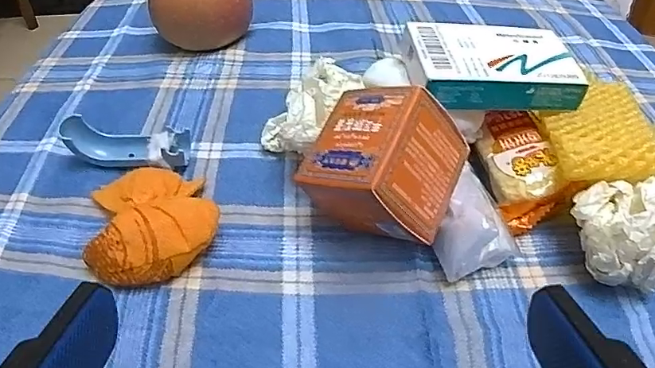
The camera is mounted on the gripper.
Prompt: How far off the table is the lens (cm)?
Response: 17.0

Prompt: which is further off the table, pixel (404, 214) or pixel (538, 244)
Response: pixel (404, 214)

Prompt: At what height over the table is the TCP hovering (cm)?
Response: 5.9

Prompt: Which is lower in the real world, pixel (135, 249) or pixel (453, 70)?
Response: pixel (135, 249)

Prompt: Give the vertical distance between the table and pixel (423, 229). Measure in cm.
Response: 2.6

